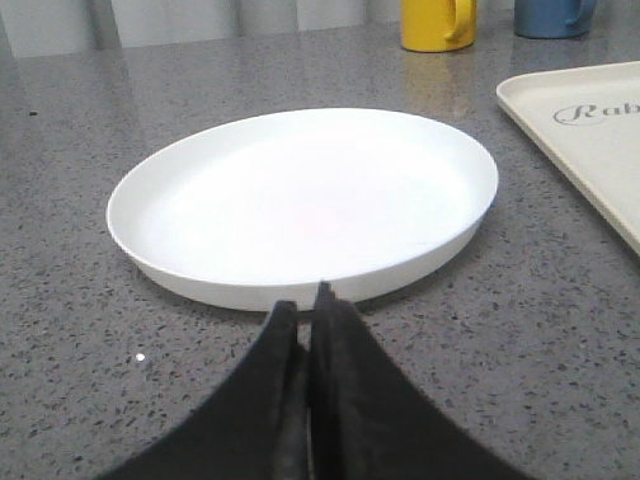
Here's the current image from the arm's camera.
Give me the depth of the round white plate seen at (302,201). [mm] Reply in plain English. Along the camera's viewing axis, the round white plate seen at (302,201) is 322 millimetres out.
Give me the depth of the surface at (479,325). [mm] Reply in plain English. Along the camera's viewing axis, the surface at (479,325) is 226 millimetres out.
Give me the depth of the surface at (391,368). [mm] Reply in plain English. Along the camera's viewing axis, the surface at (391,368) is 92 millimetres out.
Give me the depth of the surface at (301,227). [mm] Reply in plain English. Along the camera's viewing axis, the surface at (301,227) is 297 millimetres out.
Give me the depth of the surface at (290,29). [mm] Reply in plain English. Along the camera's viewing axis, the surface at (290,29) is 704 millimetres out.
